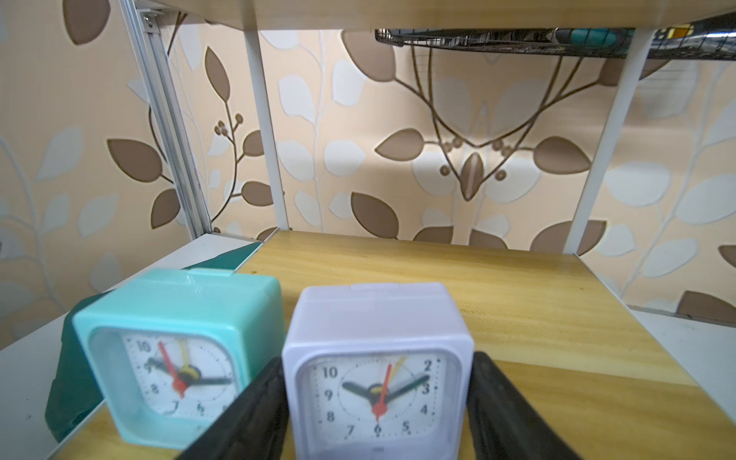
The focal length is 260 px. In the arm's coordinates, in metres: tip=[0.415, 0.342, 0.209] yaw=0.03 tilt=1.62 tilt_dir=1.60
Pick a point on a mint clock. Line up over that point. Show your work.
Mint clock: at (182, 334)
Spot straight below the gripper: (376, 432)
Error right in the image ≈ -0.063 m
Error up in the image ≈ -0.003 m
Image right, in the arm's axes = (cos(yaw), sin(yaw)) = (cos(0.03), sin(0.03)) = (1.000, 0.030)
Image up, in the arm's axes = (-sin(yaw), cos(yaw)) = (-0.030, 1.000)
Move = error right × image right + error up × image up = -0.063 × (1.000, 0.030) + (-0.003) × (-0.030, 1.000) = (-0.063, -0.005) m
Target = tip + move = (0.415, 0.342) + (-0.063, -0.005) = (0.352, 0.337) m
Distance to move = √((-0.063)² + (-0.005)²) = 0.063 m
Already lined up (within 0.02 m)? 0.063 ≥ 0.02, so no
